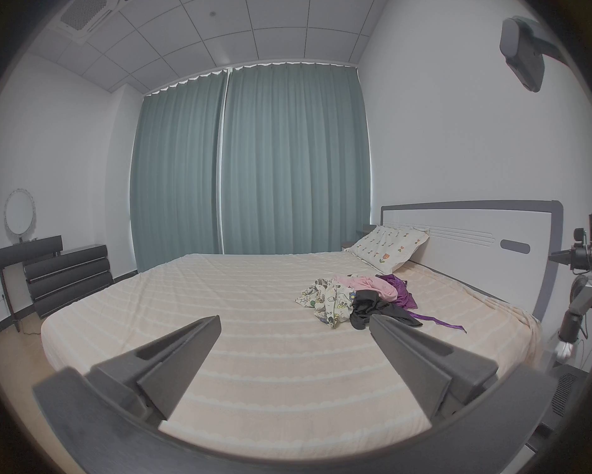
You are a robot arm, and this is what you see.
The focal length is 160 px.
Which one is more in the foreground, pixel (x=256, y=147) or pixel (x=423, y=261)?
Pixel (x=423, y=261)
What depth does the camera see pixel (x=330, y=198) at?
1.84 m
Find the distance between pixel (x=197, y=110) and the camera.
1.61 m
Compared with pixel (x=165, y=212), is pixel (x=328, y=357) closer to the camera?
Yes
